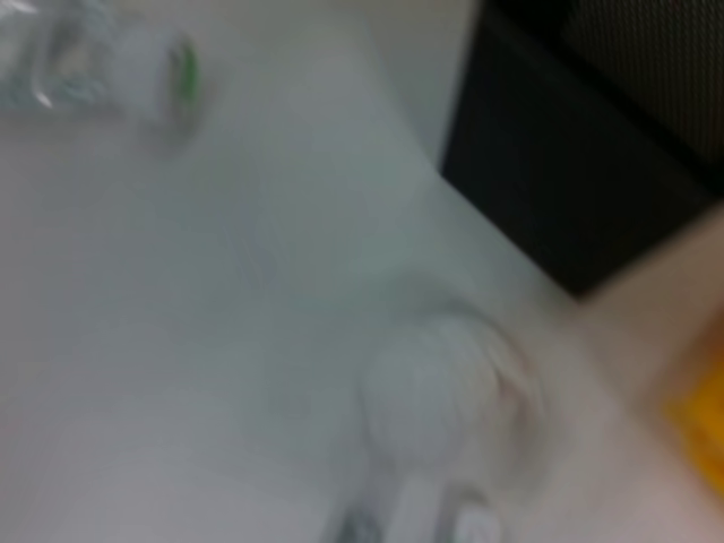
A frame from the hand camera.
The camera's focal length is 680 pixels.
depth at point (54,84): 270mm
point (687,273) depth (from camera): 252mm
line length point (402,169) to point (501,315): 67mm
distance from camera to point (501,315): 249mm
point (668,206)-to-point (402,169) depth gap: 94mm
